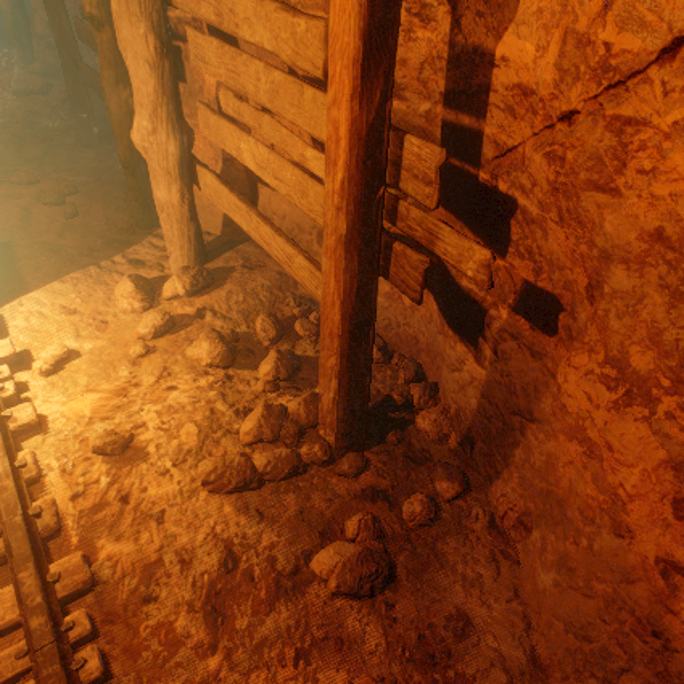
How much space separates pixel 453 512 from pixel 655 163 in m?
2.17

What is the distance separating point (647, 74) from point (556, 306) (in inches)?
41.8

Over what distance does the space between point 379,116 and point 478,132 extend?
2.39 ft

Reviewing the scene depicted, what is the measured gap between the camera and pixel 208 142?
203 inches

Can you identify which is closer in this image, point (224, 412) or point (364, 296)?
point (364, 296)

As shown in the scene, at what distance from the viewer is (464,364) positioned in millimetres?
3205

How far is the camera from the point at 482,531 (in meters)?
2.90

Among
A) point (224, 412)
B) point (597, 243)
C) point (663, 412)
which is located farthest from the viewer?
point (224, 412)

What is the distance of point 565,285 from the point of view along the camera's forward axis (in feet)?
7.65

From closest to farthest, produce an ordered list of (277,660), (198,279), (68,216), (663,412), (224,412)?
(663,412)
(277,660)
(224,412)
(198,279)
(68,216)

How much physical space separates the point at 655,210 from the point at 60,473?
3.37m

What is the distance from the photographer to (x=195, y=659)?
2.49 meters

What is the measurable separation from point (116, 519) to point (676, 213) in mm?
3068

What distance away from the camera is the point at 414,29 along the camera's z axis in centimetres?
247

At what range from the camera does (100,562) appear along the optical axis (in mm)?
2819

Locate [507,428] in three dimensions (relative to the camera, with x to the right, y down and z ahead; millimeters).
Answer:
(950, 492, 2878)

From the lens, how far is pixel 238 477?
9.79 feet

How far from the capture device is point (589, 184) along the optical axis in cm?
199

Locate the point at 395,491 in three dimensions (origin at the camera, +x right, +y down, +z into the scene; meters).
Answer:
(0.34, 0.93, 3.18)

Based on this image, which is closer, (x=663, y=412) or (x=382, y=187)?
(x=663, y=412)

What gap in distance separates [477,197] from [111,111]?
391 centimetres

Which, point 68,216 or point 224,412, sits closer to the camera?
point 224,412

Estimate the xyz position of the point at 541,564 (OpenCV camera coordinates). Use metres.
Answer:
(1.00, 1.10, 2.50)
